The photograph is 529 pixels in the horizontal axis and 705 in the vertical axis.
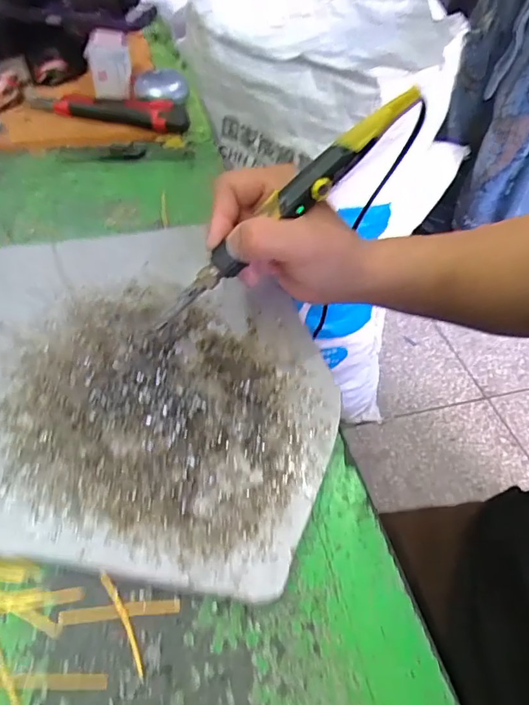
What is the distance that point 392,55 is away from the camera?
736 mm

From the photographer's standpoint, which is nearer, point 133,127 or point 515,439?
point 133,127

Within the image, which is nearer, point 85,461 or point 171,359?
point 85,461

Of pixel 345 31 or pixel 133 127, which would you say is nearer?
pixel 133 127

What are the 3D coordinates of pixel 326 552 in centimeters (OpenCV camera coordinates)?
(3.2, 10.2, 24.5)

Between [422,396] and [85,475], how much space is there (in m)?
1.08

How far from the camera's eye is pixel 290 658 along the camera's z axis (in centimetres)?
21.2

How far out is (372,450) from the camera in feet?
3.57

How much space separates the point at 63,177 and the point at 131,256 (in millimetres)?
159

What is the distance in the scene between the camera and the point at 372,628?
0.22 m

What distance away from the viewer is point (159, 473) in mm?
253

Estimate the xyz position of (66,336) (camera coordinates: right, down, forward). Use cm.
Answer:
(-12.5, -1.0, 30.5)

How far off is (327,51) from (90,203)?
0.56m

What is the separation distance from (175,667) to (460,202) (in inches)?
55.70

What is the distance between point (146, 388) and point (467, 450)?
101.1 cm

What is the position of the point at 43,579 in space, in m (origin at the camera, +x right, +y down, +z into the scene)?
(-0.103, 0.106, 0.224)

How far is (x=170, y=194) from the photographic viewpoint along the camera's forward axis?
44.5cm

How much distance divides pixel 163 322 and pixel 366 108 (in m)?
0.36

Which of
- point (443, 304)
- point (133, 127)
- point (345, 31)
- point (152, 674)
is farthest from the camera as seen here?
point (345, 31)

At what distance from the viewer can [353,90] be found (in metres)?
0.50

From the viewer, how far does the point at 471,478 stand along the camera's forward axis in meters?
1.06

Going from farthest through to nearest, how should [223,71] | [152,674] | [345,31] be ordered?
[345,31] → [223,71] → [152,674]

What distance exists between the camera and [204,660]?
210 mm
